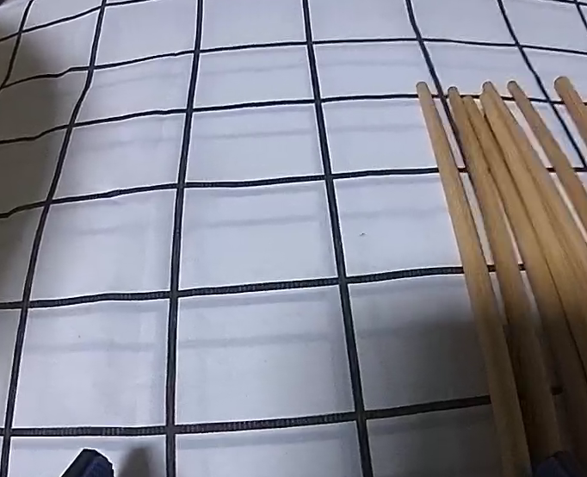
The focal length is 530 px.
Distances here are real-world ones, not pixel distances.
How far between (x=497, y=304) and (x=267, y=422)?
70 millimetres

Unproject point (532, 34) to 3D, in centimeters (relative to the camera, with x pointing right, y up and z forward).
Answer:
(11.0, 9.9, 21.9)

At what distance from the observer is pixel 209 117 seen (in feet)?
0.616

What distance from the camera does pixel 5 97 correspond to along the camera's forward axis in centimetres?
20.6

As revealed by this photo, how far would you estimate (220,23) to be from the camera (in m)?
0.220

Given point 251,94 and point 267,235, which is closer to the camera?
point 267,235

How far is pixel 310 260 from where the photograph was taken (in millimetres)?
150

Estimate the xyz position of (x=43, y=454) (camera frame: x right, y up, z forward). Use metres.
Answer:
(-0.066, -0.053, 0.117)

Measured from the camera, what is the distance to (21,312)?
143 mm

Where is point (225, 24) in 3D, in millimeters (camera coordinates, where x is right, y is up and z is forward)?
(-30, 95, 219)

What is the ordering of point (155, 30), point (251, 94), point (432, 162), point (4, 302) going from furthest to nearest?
point (155, 30) → point (251, 94) → point (432, 162) → point (4, 302)

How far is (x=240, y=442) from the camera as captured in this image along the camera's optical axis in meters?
0.120

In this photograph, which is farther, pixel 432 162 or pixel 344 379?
pixel 432 162

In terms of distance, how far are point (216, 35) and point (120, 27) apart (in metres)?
0.046

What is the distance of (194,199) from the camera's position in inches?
6.49

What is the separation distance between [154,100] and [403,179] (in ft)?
0.326

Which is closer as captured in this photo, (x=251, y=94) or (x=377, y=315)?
(x=377, y=315)

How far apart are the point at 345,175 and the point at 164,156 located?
0.202ft

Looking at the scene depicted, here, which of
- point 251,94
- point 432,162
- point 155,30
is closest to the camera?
point 432,162

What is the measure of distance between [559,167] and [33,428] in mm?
183

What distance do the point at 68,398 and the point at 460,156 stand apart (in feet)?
0.471

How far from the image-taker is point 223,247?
153 mm

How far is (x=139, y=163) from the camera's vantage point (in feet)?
0.576
